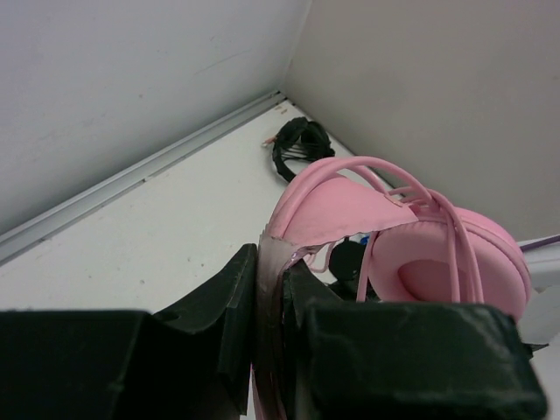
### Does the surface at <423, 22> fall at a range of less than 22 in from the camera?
No

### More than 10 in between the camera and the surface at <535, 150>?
Yes

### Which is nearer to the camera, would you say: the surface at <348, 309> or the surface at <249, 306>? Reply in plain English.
Weighing the surface at <348, 309> against the surface at <249, 306> for camera distance, the nearer is the surface at <348, 309>.

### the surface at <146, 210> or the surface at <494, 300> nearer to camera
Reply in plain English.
Comparing how far the surface at <146, 210> and the surface at <494, 300> are from the camera, the nearer is the surface at <494, 300>.

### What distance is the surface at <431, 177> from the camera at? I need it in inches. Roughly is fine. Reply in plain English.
The surface at <431, 177> appears at a camera distance of 37 in.

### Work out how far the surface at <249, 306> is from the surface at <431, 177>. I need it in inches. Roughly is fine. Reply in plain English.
The estimated distance from the surface at <431, 177> to the surface at <249, 306> is 37 in.

